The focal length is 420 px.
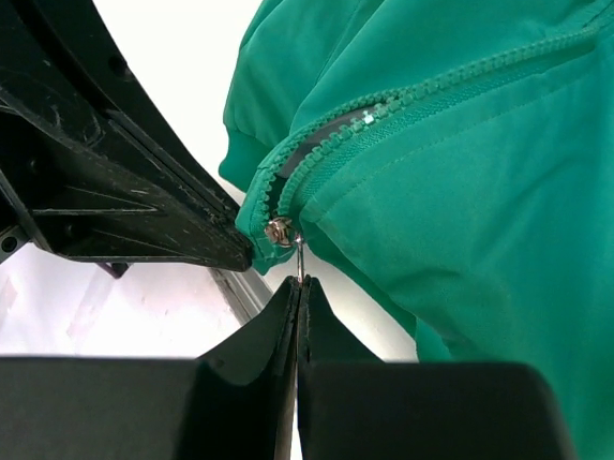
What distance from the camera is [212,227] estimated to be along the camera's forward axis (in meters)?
0.149

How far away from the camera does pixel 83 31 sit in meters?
0.139

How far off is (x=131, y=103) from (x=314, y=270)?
189 mm

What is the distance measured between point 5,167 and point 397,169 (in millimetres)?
127

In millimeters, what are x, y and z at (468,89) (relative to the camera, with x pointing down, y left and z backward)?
(-40, -47, -119)

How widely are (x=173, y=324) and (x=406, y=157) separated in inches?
13.55

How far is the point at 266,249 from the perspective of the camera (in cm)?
15.2

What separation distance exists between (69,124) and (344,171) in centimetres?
8.5

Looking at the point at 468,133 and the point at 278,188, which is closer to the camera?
the point at 468,133

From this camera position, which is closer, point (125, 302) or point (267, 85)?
point (267, 85)

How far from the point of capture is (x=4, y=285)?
2.267 ft

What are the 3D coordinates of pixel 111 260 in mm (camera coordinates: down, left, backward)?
(12, 77, -167)

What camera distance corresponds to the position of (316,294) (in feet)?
0.404

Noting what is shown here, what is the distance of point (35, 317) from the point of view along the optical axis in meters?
0.610

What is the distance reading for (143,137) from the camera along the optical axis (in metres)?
0.146

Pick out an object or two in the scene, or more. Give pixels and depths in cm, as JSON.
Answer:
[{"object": "slider", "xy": [279, 231], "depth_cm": 14.3}]

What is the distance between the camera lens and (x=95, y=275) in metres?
0.502
